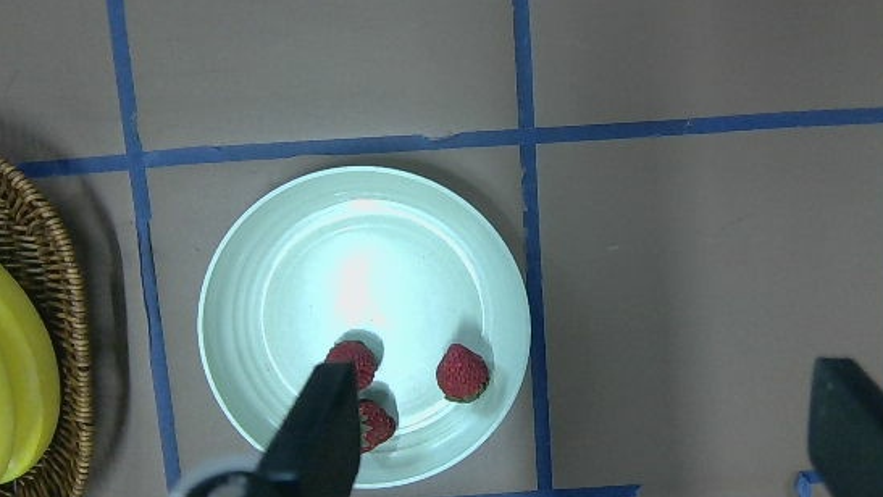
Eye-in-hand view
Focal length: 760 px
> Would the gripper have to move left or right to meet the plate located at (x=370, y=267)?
left
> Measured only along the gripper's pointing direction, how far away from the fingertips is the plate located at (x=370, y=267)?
about 0.29m
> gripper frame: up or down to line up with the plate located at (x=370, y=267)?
down
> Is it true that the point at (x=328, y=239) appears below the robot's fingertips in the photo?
no
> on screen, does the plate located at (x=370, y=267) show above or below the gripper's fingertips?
above
